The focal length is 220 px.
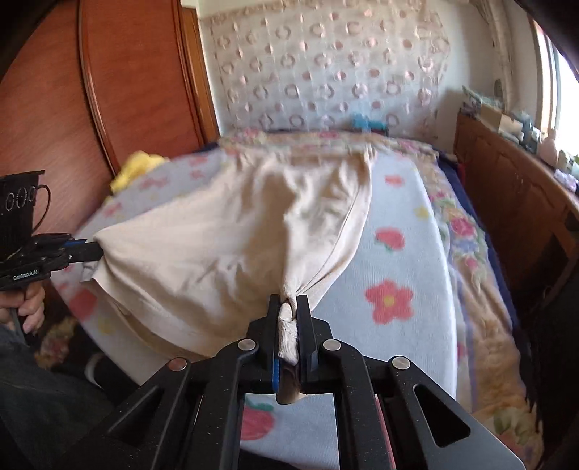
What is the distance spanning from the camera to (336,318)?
0.174 metres

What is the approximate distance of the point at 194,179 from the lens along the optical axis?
413mm

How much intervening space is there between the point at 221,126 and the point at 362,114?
150.6cm

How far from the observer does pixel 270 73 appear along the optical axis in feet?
5.316

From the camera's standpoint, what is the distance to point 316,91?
5.439 feet

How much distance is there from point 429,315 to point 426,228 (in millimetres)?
119

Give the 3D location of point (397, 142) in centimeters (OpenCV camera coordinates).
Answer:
(68.2, -65.0, 116.5)

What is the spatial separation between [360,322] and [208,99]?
8.186 feet

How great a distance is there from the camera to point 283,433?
112mm

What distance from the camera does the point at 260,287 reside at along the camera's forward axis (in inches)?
6.00

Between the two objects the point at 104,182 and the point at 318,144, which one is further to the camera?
the point at 318,144

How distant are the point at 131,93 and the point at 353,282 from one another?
4.151 ft

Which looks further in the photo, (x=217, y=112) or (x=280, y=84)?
(x=217, y=112)

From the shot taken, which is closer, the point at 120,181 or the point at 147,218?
the point at 147,218

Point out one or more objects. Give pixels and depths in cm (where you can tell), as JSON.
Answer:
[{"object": "wooden headboard", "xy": [126, 80]}, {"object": "garment", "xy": [231, 231], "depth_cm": 22.5}, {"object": "patterned curtain", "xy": [326, 65], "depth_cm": 144.6}, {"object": "yellow cloth", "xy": [137, 168], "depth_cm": 63.1}]

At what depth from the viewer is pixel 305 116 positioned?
186.3cm

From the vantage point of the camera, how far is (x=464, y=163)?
1.323 m

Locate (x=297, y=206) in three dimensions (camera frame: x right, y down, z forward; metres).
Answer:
(0.009, -0.040, 0.222)
